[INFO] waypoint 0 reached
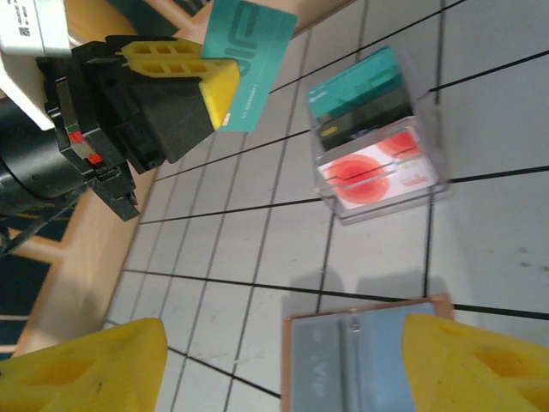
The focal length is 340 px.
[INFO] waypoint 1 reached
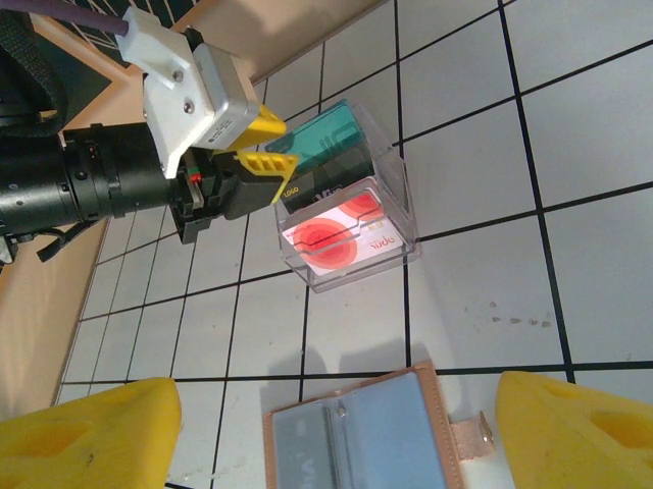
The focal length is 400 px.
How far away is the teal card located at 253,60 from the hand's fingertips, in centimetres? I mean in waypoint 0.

16.9 cm

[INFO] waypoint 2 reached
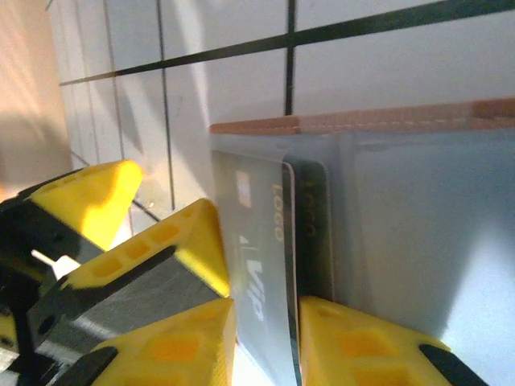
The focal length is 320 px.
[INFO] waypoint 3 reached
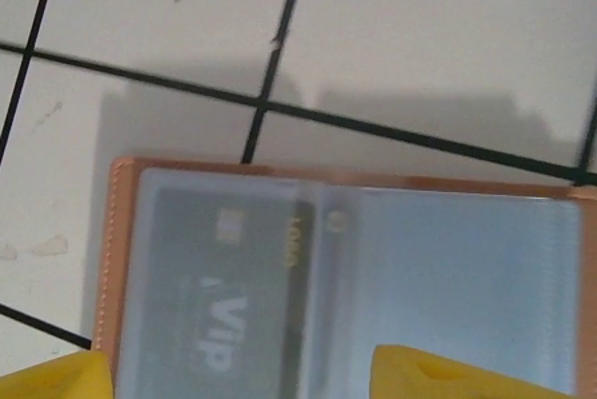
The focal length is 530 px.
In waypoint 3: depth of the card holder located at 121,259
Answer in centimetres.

18.6 cm

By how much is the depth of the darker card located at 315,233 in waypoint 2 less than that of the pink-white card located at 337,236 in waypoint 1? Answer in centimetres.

23.1 cm

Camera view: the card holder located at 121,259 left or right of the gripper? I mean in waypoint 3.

left

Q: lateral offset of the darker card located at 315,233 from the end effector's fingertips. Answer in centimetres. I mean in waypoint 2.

right: 1.4 cm

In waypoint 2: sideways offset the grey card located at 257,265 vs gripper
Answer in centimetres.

left: 0.2 cm

